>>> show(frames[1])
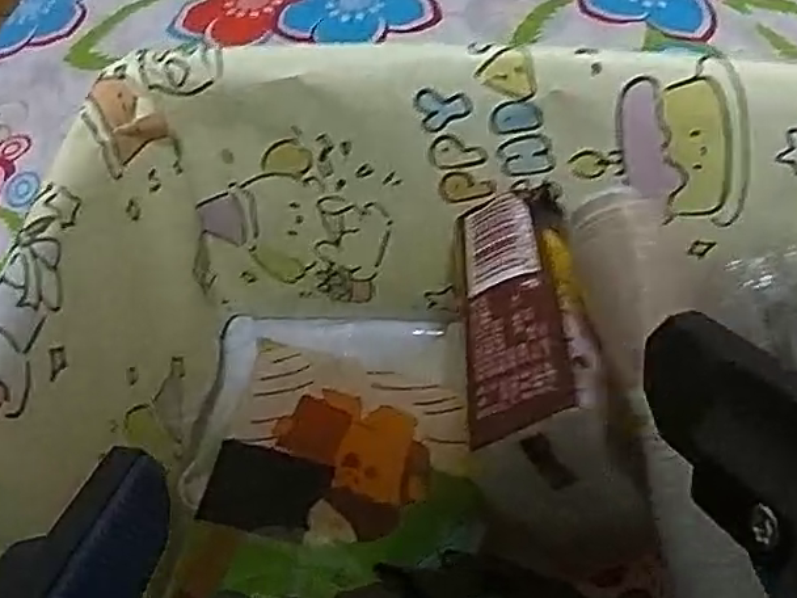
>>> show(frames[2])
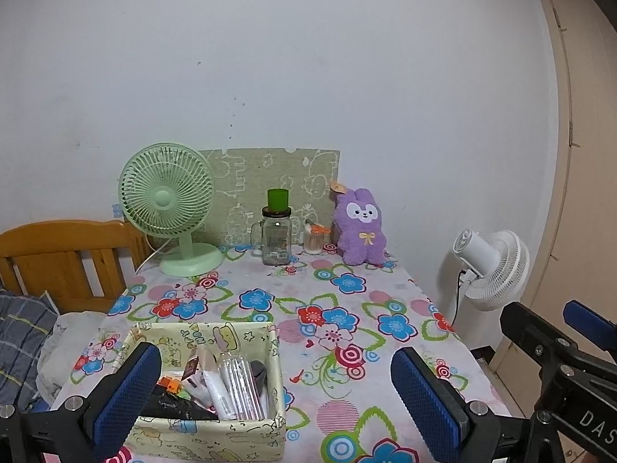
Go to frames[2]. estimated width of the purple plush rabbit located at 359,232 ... 13.5 centimetres.
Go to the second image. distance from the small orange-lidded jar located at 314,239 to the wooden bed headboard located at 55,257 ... 89.5 centimetres.
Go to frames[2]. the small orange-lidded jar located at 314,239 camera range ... 74.8 centimetres.
